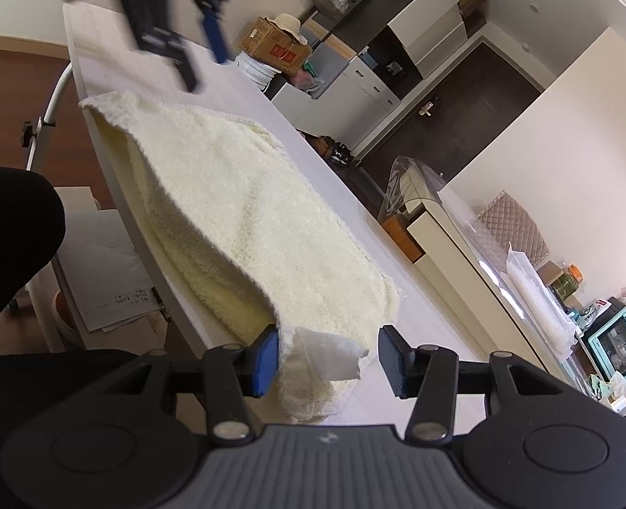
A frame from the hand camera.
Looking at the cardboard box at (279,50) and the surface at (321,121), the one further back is the surface at (321,121).
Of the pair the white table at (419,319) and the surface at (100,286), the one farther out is the surface at (100,286).
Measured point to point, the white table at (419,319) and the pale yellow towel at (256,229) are 206 mm apart.
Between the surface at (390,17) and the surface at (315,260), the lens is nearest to the surface at (315,260).
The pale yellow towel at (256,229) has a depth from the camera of 235 mm.
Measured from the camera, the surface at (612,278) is 1281 mm away.
